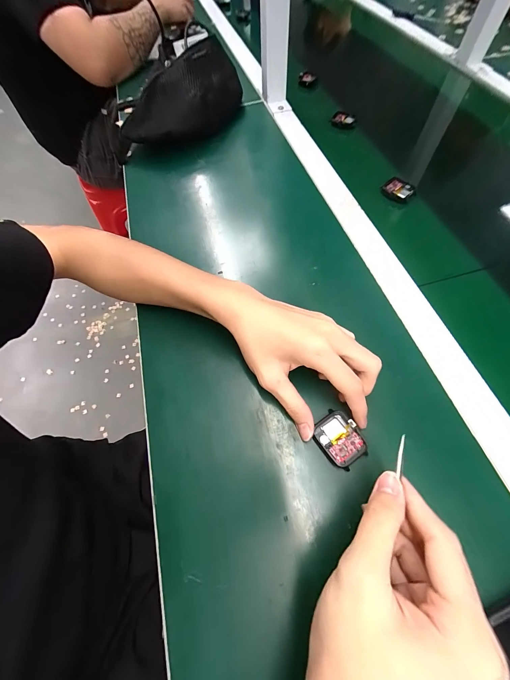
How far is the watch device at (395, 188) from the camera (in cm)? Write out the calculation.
Edge pixels: (384, 183), (411, 197)
Real size ≈ 4.6 cm
Apparent size = √((411 - 384)² + (197 - 183)²) = 30 px
Focal length ≈ 270 px
Depth = focal length · real size / apparent size = 270 · 4.6 / 30 = 41.4 cm
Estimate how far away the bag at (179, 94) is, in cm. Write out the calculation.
Edge pixels: (117, 105), (241, 104)
Real size ≈ 22.6 cm
Apparent size = √((241 - 117)² + (105 - 104)²) = 124 px
Depth = focal length · real size / apparent size = 270 · 22.6 / 124 = 49.2 cm
